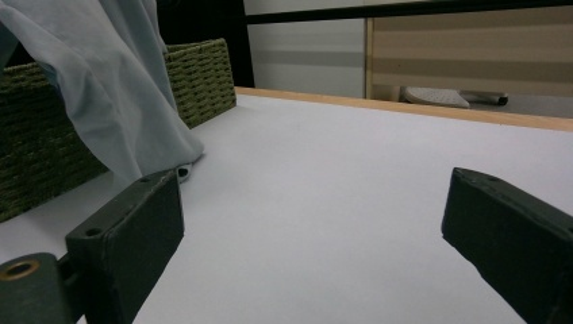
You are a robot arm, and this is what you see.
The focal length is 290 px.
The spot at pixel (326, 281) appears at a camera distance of 20.3 cm.
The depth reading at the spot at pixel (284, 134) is 42.1 cm.
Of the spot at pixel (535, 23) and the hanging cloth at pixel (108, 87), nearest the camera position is the hanging cloth at pixel (108, 87).
